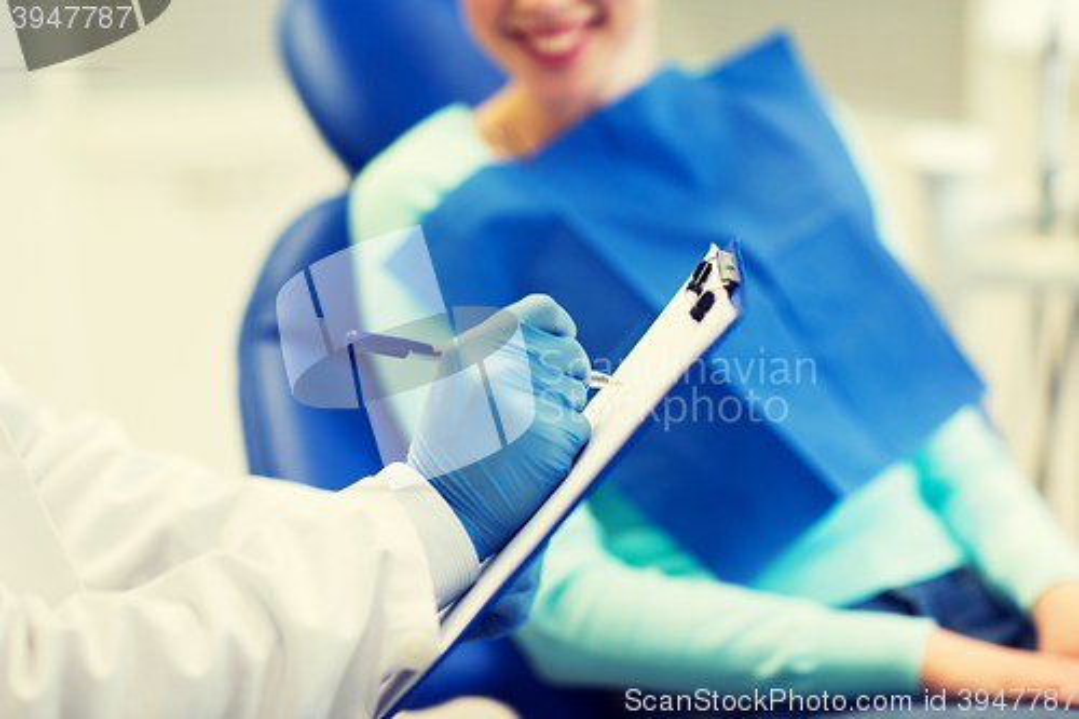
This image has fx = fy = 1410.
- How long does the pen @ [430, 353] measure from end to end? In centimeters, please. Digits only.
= 14.2
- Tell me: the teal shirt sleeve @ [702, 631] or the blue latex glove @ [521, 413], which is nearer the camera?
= blue latex glove
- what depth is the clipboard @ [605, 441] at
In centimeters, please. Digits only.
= 65.0
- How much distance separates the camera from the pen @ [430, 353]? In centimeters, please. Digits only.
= 71.6
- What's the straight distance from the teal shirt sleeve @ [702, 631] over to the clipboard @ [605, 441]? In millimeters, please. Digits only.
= 264
